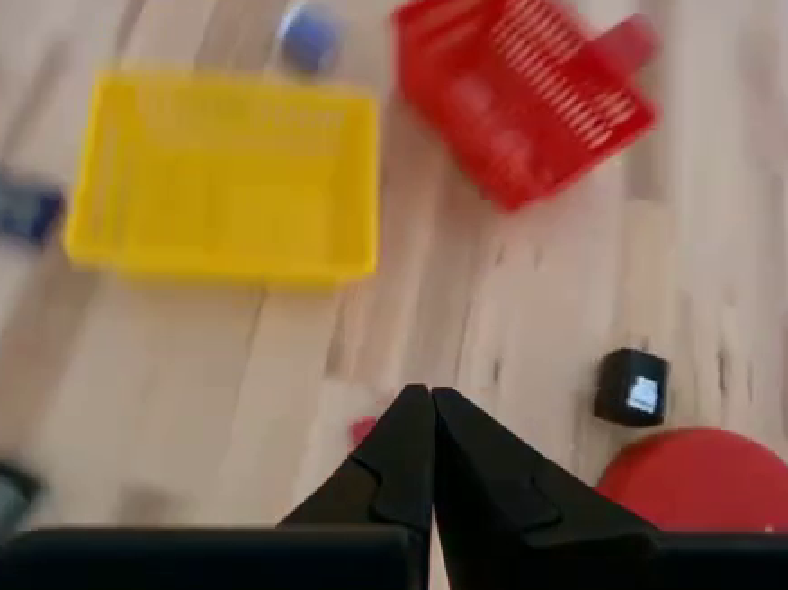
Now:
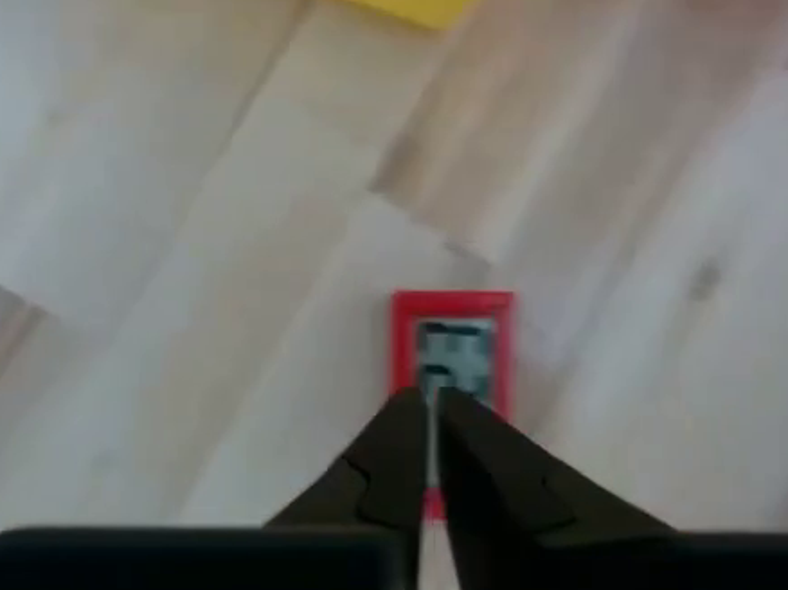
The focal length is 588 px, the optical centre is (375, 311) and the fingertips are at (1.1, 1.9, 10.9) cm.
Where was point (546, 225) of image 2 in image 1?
[414, 367]
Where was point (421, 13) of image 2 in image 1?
[326, 272]
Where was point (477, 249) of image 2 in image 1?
[384, 388]
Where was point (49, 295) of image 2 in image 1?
[168, 480]
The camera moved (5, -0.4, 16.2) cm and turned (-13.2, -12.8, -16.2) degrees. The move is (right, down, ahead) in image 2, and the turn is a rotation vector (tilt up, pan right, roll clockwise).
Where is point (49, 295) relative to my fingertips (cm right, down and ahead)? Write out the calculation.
Match in image 1: (168, 480)
Lens distortion: small
With the camera's turn undone = (168, 480) rotated by (13.2, 12.8, 16.2) degrees = (293, 295)
Shift in x = 293 - 49 = 244 px
Pixels from centre = 293 - 375 = -82 px
Depth = (focal length × move right - pixels from centre × move ahead) / shift = (588 × 5 - (-82) × 16.2) / 244 = (2940 - (-1328.4)) / 244 = 4268.4 / 244 = 17.5 cm
Right of the camera = (x - centre x) × depth / focal length = (49 - 375) × 17.5 / 588 = -9.7 cm
Down from the camera = (y - centre y) × depth / focal length = (295 - 311) × 17.5 / 588 = -0.5 cm
From the fingertips = (right, down, depth) - fingertips = (-9.7, -0.5, 17.5) - (1.1, 1.9, 10.9) = (-10.8, -2.4, 6.6) cm
Between the fingers? no
